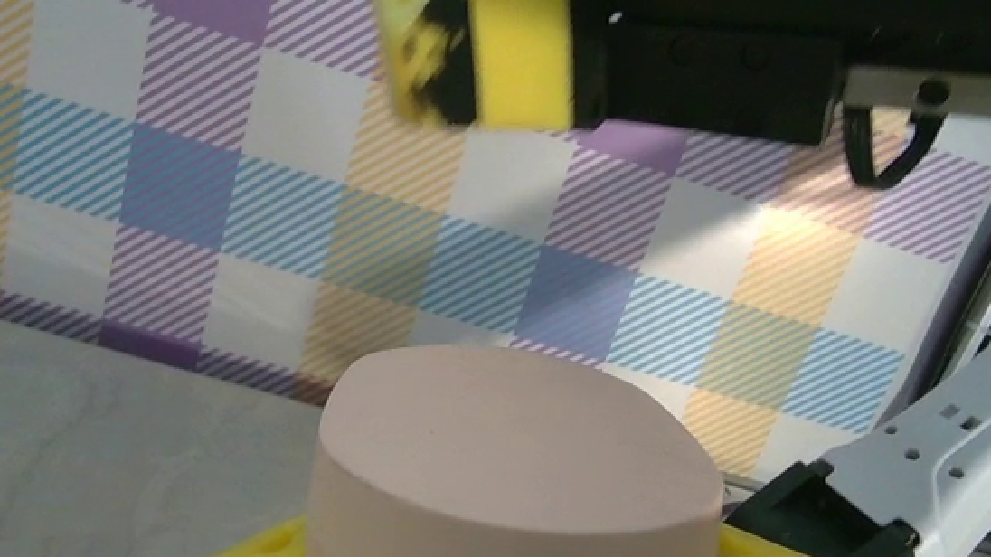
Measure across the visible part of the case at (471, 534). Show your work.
Actual size ≈ 3.9 cm
Endpoints: (306, 534), (720, 534)
Size in the image = 720 − 306 = 414 px
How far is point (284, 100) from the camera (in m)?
0.572
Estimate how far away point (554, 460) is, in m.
0.067
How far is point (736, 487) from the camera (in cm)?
65.9
